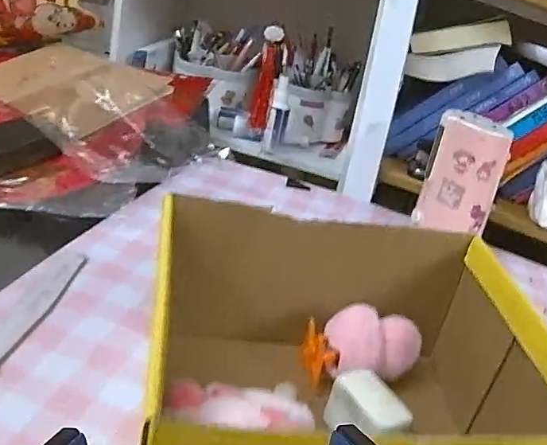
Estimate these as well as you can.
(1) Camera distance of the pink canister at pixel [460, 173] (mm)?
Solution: 632 mm
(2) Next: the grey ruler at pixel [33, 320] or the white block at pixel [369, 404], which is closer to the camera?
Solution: The white block
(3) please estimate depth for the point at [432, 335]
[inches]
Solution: 19.0 in
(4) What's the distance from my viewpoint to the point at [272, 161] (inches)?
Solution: 34.4 in
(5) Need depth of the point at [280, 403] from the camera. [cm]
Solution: 30.8 cm
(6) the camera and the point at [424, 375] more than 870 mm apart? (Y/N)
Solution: N
